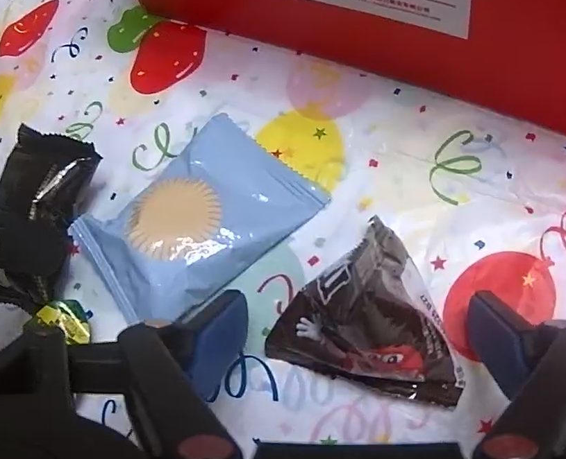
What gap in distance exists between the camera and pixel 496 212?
0.576 ft

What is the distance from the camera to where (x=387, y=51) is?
0.639 ft

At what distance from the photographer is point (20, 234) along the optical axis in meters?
0.167

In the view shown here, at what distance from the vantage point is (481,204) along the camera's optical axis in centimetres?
17.8

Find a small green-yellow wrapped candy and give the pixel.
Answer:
[62,319]

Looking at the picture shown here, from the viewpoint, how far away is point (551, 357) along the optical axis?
0.254 ft

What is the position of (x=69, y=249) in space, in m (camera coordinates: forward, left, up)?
(0.208, 0.091, -0.010)

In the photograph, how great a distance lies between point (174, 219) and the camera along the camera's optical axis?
18.6cm

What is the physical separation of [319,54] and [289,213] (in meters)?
0.078

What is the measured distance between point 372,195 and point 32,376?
0.139 meters

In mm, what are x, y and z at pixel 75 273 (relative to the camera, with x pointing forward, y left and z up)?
(204, 87, -20)

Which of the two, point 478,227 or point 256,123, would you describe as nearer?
point 478,227

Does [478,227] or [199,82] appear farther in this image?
[199,82]

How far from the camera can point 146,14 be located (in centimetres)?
26.4

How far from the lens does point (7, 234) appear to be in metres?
0.160

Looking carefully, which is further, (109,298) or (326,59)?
(326,59)

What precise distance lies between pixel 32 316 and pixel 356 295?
0.135 metres

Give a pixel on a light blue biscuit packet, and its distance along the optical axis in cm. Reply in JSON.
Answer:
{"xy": [205, 222], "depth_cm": 18.5}

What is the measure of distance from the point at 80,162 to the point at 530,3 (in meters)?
0.175
